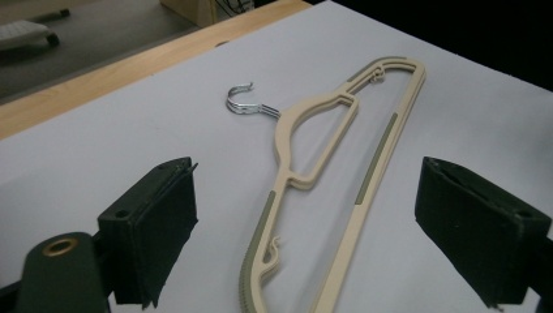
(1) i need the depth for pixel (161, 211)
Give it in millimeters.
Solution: 72 mm.
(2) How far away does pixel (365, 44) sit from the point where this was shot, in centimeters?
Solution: 46.9 cm.
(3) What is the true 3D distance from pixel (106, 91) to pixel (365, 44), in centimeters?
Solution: 40.6 cm.
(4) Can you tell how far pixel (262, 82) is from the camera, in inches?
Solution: 15.4 in.
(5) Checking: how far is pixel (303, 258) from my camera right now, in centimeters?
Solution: 23.9 cm.
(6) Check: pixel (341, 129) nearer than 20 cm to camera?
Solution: No.
